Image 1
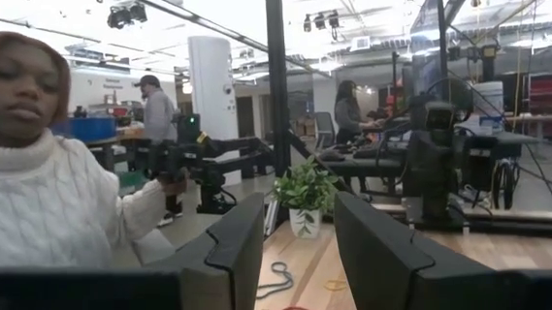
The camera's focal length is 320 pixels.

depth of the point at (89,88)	4.32m
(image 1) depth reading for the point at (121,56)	4.53m
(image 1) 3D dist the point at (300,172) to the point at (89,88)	4.58m
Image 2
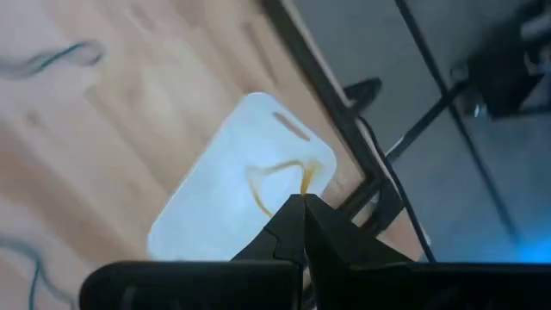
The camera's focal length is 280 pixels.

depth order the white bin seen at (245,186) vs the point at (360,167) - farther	the point at (360,167)
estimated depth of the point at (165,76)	0.33m
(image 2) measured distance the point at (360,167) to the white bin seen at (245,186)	0.19m
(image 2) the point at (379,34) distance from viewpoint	1.42m
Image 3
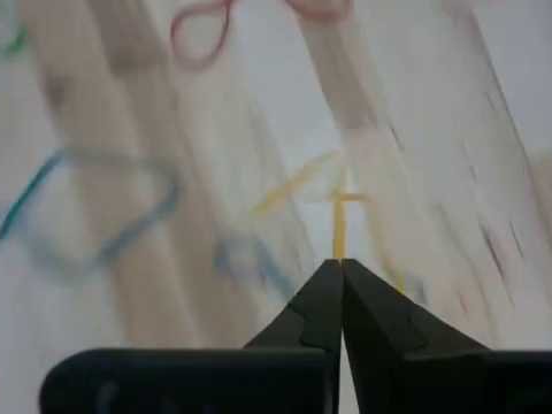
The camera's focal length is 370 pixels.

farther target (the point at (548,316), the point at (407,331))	the point at (548,316)
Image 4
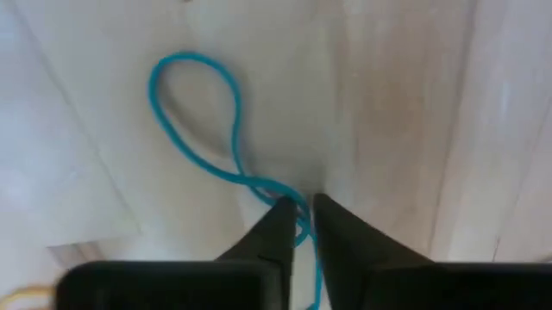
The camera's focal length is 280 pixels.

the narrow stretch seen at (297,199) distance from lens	0.10m
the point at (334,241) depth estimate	0.08m
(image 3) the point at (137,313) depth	0.25m
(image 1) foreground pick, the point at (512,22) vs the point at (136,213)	the point at (136,213)
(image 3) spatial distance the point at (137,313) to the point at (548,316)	0.29m
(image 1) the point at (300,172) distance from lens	0.72m
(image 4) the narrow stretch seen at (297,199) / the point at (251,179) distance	0.02m
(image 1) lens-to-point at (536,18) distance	3.91m
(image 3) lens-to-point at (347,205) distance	0.26m
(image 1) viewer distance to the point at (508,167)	1.47m
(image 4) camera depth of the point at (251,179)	0.09m
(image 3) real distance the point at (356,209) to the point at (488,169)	0.10m
